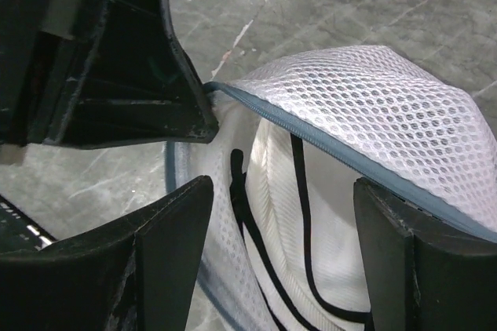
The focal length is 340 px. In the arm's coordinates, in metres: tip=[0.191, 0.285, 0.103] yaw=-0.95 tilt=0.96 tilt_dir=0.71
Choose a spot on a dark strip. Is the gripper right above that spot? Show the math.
Dark strip: pixel (357, 317)
Spot straight below the gripper: (288, 182)
Error right in the image ≈ 0.033 m
Error up in the image ≈ -0.064 m
Image right, in the arm's axes = (cos(yaw), sin(yaw)) = (cos(-0.95), sin(-0.95)) = (0.582, -0.813)
Image up, in the arm's axes = (-sin(yaw), cos(yaw)) = (0.813, 0.582)
Move = error right × image right + error up × image up = 0.033 × (0.582, -0.813) + (-0.064) × (0.813, 0.582) = (-0.033, -0.064) m
Target = tip + move = (0.191, 0.285) + (-0.033, -0.064) = (0.158, 0.221) m
Length of the move = √((-0.033)² + (-0.064)²) = 0.072 m
Lined up (within 0.02 m)? 0.072 ≥ 0.02, so no
